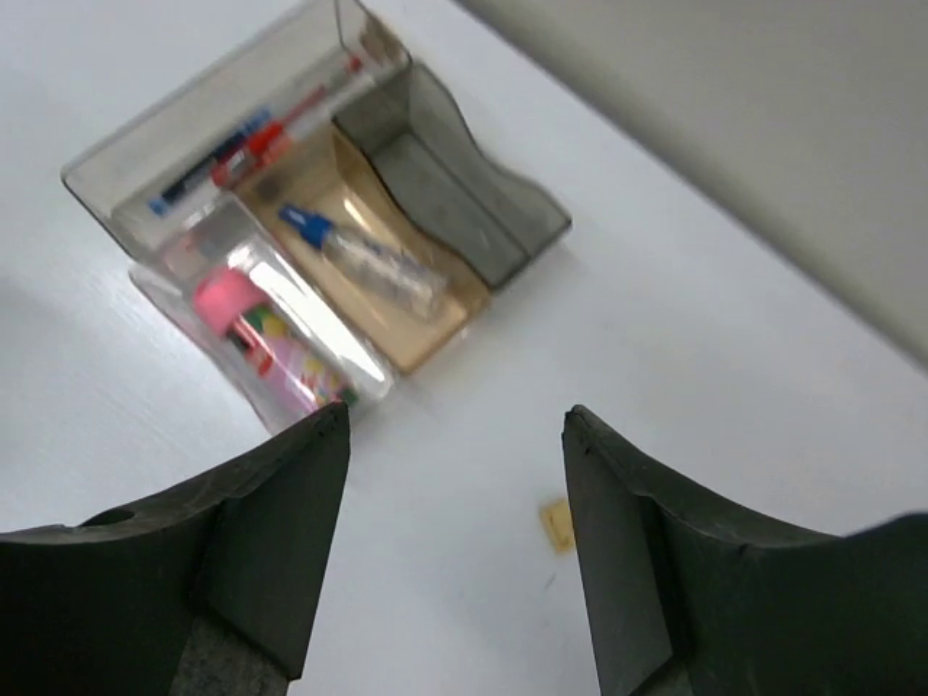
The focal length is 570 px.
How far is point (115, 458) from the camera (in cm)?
37.4
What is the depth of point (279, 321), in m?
0.370
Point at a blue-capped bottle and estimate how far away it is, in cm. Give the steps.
Position in the image: (387, 271)
Edge pixels: (280, 212), (441, 302)
Size in pixels = √((441 − 280)² + (302 − 212)²) = 184 px
Physical size ≈ 12.9 cm
Distance = focal length × physical size / size in pixels = 570 × 12.9 / 184 = 40.0 cm
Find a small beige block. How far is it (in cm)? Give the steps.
Position in the image: (556, 515)
Edge pixels: (552, 503), (564, 552)
Size in pixels = √((564 − 552)² + (552 − 503)²) = 50 px
Physical size ≈ 3.6 cm
Distance = focal length × physical size / size in pixels = 570 × 3.6 / 50 = 41.0 cm
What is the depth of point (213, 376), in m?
0.394
